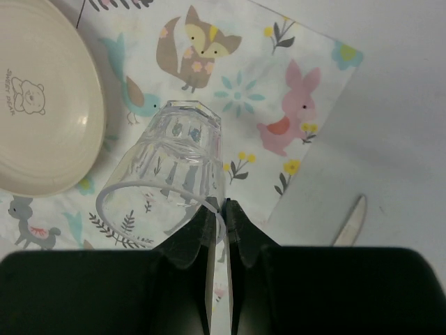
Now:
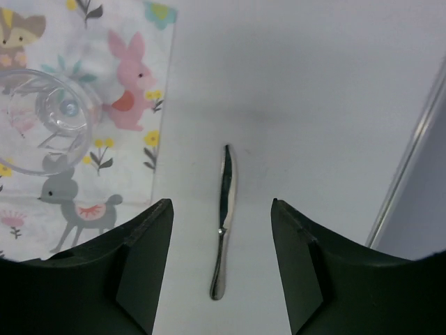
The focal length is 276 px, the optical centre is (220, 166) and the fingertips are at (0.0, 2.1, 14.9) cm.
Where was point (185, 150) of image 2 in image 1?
[317, 187]
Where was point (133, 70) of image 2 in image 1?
[299, 101]
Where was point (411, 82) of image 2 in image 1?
out of view
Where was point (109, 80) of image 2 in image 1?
[274, 104]
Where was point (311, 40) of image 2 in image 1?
out of view
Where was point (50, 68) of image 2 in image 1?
[228, 80]
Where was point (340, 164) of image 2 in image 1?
out of view
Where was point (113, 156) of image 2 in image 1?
[249, 171]
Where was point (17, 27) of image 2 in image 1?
[216, 42]
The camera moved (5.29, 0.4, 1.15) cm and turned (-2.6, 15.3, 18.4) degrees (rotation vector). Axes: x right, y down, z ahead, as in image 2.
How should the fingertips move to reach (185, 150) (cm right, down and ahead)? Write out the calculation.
Same point in image 1: (317, 187)
Lens distortion: small
With the camera's turn undone = (317, 187) rotated by (2.6, -15.3, -18.4) degrees = (240, 155)
Disparity in x = 240 - 185 = 55 px
Pixels from centre = 240 - 220 = 20 px
Depth = (focal length · move right - pixels from centre · move ahead) / disparity = (276 · 5.29 - 20 · 1.15) / 55 = (1460.04 - 23) / 55 = 1437.04 / 55 = 26.1 cm
Right of the camera = (x - centre x) · depth / focal length = (185 - 220) · 26.1 / 276 = -3.3 cm
Down from the camera = (y - centre y) · depth / focal length = (150 - 166) · 26.1 / 276 = -1.5 cm
From the fingertips = (right, down, depth) - fingertips = (-3.3, -1.5, 26.1) - (0.0, 2.1, 14.9) = (-3.3, -3.6, 11.2) cm
Would closing now pinch that exact spot? no
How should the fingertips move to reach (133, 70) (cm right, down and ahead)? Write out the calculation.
Same point in image 1: (299, 101)
Lens distortion: small
With the camera's turn undone = (299, 101) rotated by (2.6, -15.3, -18.4) degrees = (199, 80)
Disparity in x = 199 - 133 = 66 px
Pixels from centre = 199 - 220 = -21 px
Depth = (focal length · move right - pixels from centre · move ahead) / disparity = (276 · 5.29 - (-21) · 1.15) / 66 = (1460.04 - (-24.15)) / 66 = 1484.19 / 66 = 22.5 cm
Right of the camera = (x - centre x) · depth / focal length = (133 - 220) · 22.5 / 276 = -7.1 cm
Down from the camera = (y - centre y) · depth / focal length = (70 - 166) · 22.5 / 276 = -7.8 cm
From the fingertips = (right, down, depth) - fingertips = (-7.1, -7.8, 22.5) - (0.0, 2.1, 14.9) = (-7.1, -9.9, 7.6) cm
Would closing now pinch that exact spot? no
